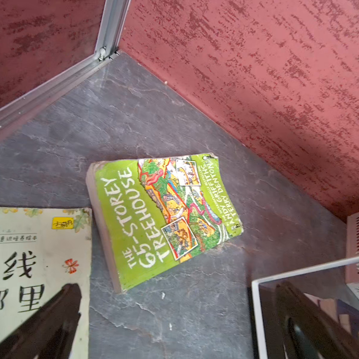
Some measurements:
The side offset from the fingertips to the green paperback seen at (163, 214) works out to 1.8 cm to the left.
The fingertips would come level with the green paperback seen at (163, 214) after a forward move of 13.9 cm.
